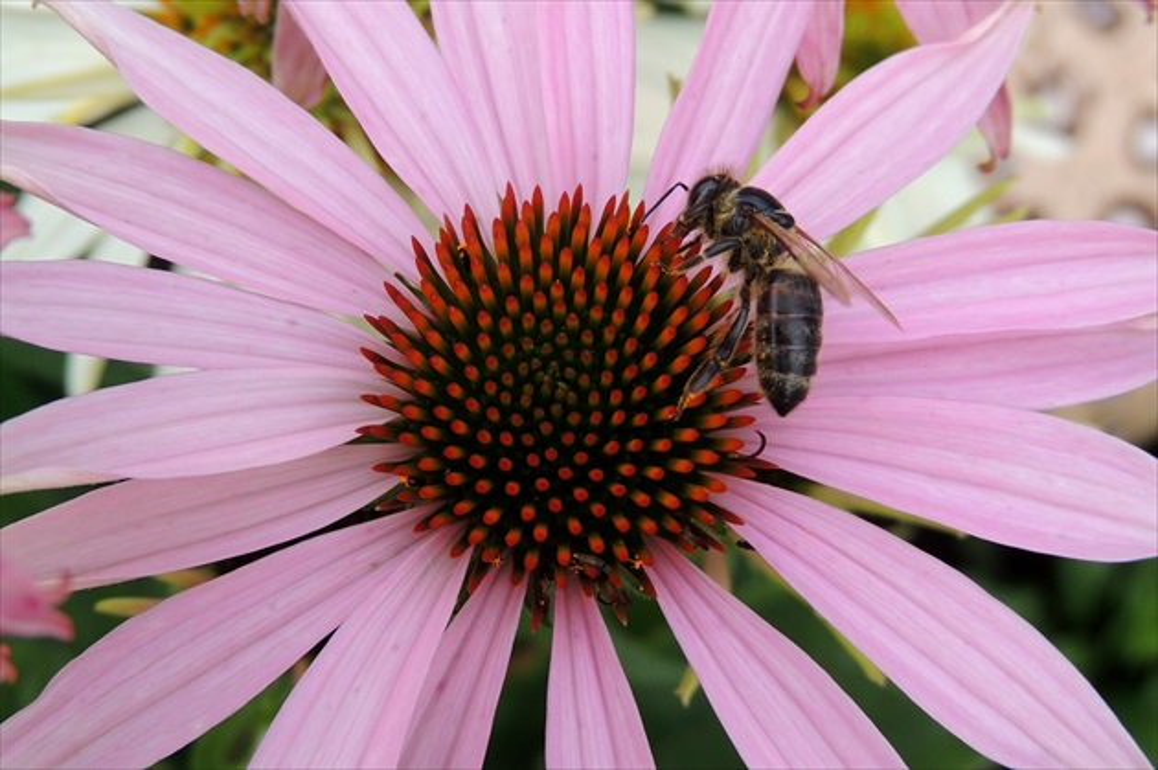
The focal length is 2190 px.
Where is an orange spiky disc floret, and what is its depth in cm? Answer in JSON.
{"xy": [561, 397], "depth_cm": 12.9}
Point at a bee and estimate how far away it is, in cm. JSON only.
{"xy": [767, 283], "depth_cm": 12.6}
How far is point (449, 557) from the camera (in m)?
0.13
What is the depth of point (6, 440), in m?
0.11
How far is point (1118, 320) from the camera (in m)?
0.13
